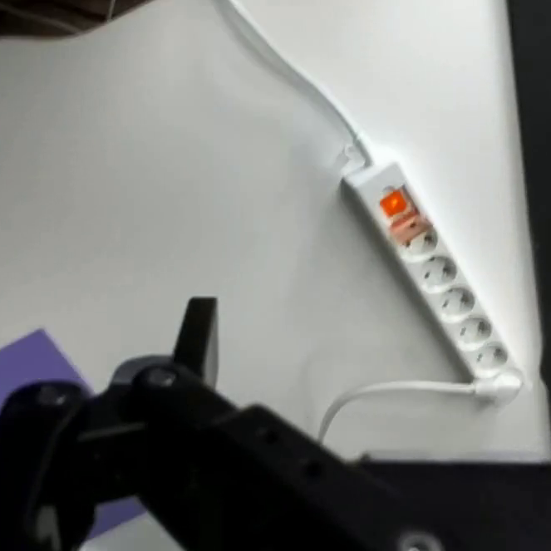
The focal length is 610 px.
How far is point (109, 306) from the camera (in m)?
0.60
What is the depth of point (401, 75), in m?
0.56
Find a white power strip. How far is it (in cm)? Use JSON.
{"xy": [379, 184], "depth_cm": 56.2}
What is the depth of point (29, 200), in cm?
54.8
